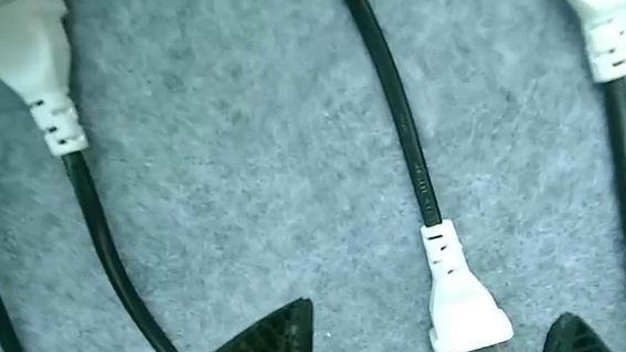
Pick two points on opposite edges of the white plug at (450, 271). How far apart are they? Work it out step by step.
True size: about 3.8 cm
Edges: (435, 226), (476, 349)
Size in the image = sqrt((476 - 435)^2 + (349 - 226)^2) = 130 px
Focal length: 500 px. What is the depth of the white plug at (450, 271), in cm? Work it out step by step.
Distance from the camera = focal length * true size / size in the image = 500 * 3.8 / 130 = 14.6 cm
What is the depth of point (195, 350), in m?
0.170
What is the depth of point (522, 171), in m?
0.146
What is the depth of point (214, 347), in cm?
16.9
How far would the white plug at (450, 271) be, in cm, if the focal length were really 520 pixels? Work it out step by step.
Distance from the camera = focal length * true size / size in the image = 520 * 3.8 / 130 = 15.2 cm
